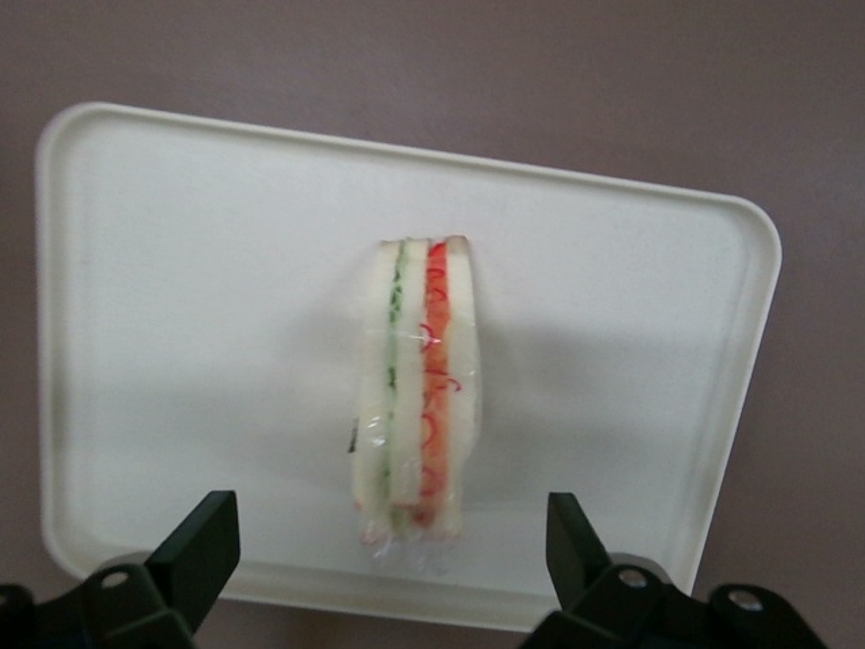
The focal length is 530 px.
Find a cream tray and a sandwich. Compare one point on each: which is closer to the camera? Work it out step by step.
Cream tray: pixel (203, 298), depth ≈ 28.2 cm
Sandwich: pixel (415, 392), depth ≈ 22.1 cm
Compare the depths: 22.1 < 28.2
Closer to the camera: sandwich
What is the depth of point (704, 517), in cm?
30.6
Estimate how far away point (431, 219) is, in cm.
27.5
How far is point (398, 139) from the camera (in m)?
0.267
